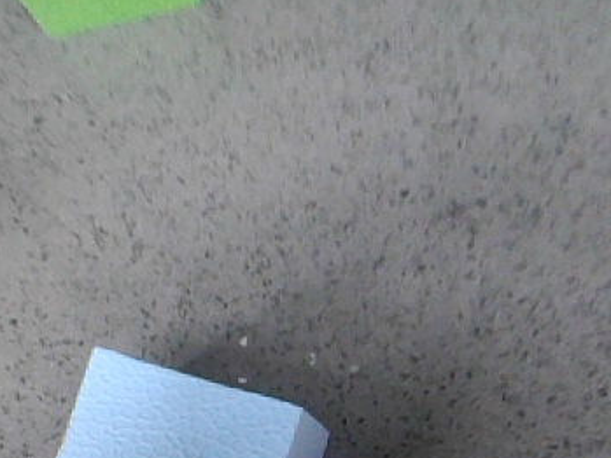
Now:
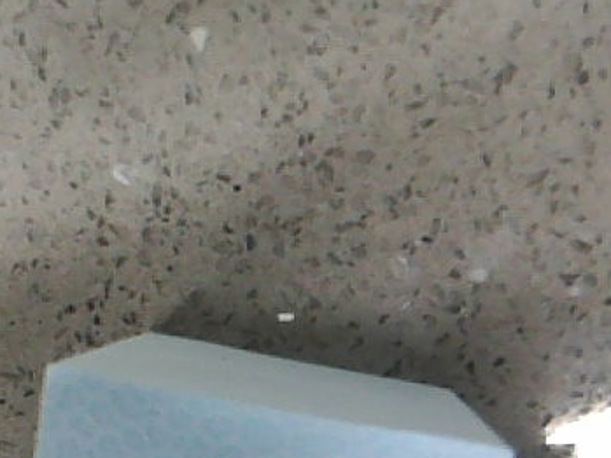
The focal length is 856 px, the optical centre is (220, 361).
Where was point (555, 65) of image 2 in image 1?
[409, 259]
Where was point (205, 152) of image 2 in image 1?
[211, 284]
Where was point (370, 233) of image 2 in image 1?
[296, 338]
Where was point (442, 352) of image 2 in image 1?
[329, 411]
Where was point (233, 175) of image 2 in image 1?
[225, 298]
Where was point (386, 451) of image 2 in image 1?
[243, 403]
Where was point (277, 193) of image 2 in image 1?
[248, 310]
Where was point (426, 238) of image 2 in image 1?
[327, 345]
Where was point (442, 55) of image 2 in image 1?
[347, 247]
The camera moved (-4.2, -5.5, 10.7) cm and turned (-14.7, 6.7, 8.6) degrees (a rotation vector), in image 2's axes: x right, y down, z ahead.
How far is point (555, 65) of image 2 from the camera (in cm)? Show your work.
Match in image 1: (409, 259)
Lens distortion: small
Without the rotation = (409, 259) rotated by (14.7, -6.7, -8.6) degrees = (280, 7)
Parallax in x = 280 - 555 = -275 px
Pixels from centre = 280 - 220 = 60 px
Depth = (focal length * move right - pixels from centre * move ahead) / parallax = (856 * (-4.2) - 60 * 10.7) / (-275) = (-3595.2 - 642) / (-275) = -4237.2 / (-275) = 15.4 cm
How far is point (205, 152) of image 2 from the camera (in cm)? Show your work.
Match in image 1: (211, 284)
Lens distortion: small
Without the rotation = (211, 284) rotated by (14.7, -6.7, -8.6) degrees = (77, 61)
Parallax in x = 77 - 205 = -128 px
Pixels from centre = 77 - 220 = -143 px
Depth = (focal length * move right - pixels from centre * move ahead) / parallax = (856 * (-4.2) - (-143) * 10.7) / (-128) = (-3595.2 - (-1530.1)) / (-128) = -2065.1 / (-128) = 16.1 cm
